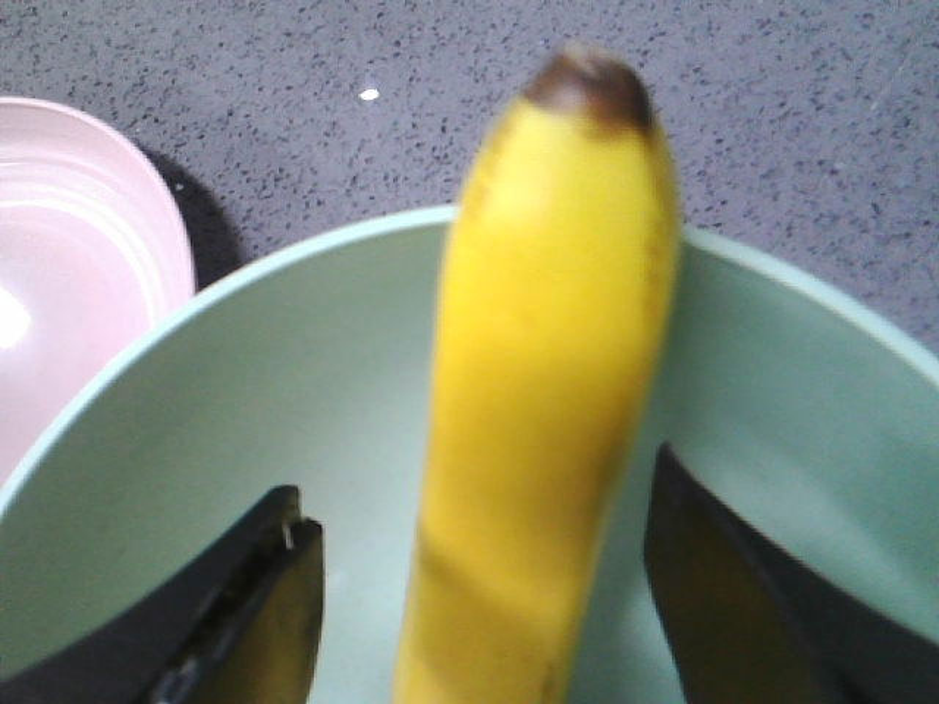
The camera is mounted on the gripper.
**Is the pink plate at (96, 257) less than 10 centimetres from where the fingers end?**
no

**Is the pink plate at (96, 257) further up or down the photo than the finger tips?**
up

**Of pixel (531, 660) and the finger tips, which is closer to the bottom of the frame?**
pixel (531, 660)

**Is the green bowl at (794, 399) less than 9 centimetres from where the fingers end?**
yes

